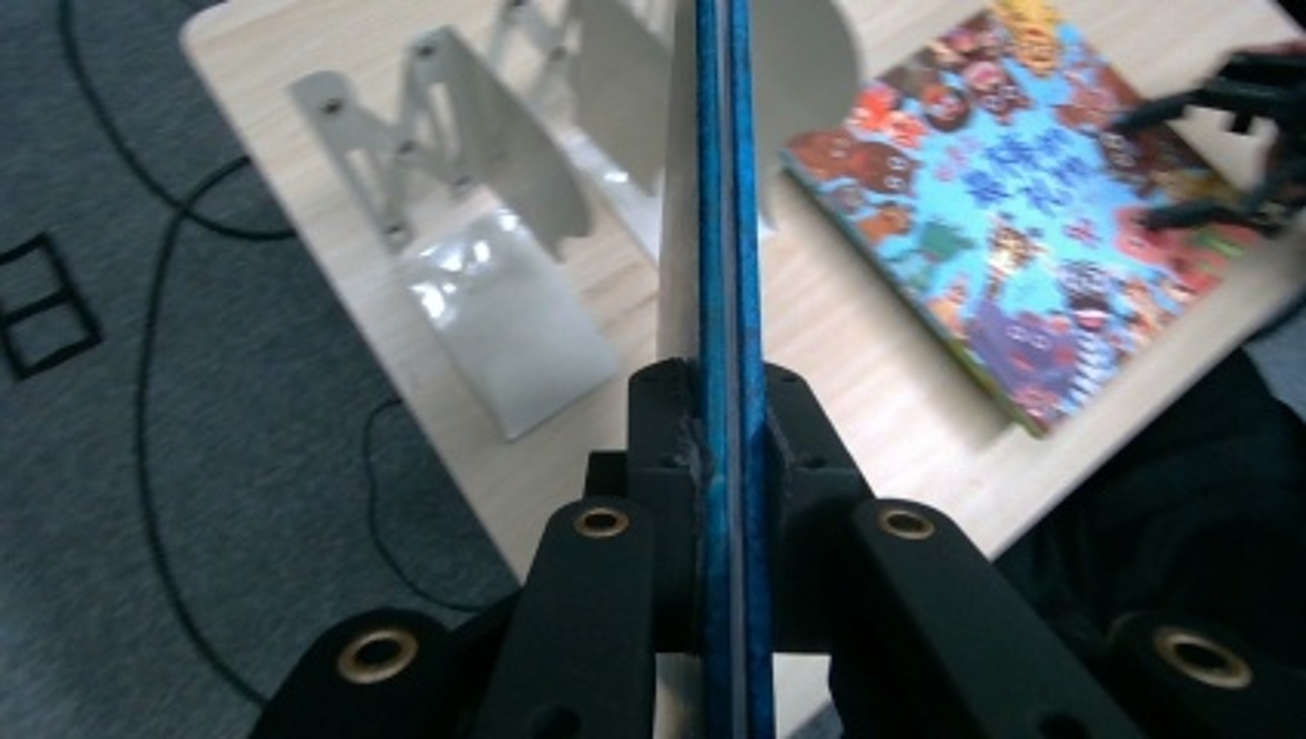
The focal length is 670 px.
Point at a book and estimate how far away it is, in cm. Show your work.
Position in the image: (977, 177)
Endpoints: (904, 63), (1153, 336)
Size in pixels = √((1153 − 904)² + (336 − 63)²) = 369 px
Real size ≈ 25.5 cm
Distance from the camera = focal length × real size / size in pixels = 670 × 25.5 / 369 = 46.3 cm
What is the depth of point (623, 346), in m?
0.432
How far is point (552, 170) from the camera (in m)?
0.317
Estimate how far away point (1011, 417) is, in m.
0.454
